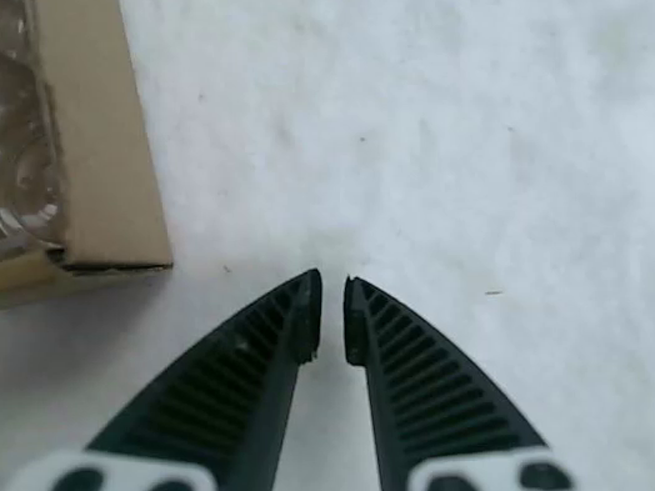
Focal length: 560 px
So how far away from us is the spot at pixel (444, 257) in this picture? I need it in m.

about 0.165 m

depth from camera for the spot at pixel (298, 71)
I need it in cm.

about 17.5 cm

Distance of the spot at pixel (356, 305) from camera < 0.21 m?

yes

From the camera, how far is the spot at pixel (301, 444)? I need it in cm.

about 16.6 cm

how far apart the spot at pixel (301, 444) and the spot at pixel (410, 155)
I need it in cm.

about 9.1 cm

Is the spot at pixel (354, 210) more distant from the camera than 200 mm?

no

